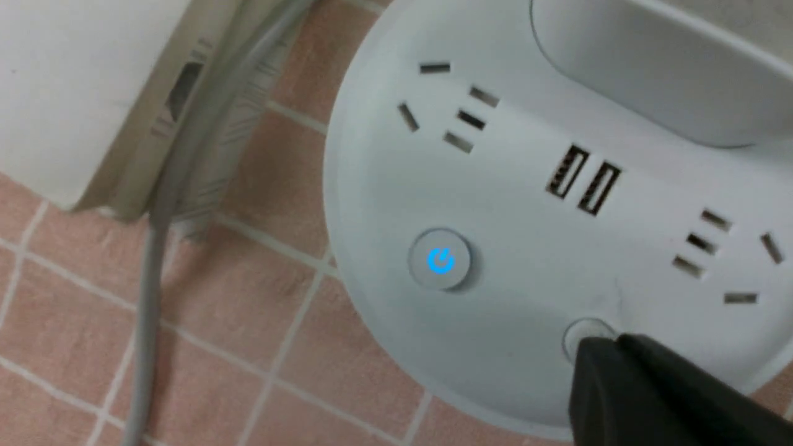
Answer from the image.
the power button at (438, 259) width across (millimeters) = 16
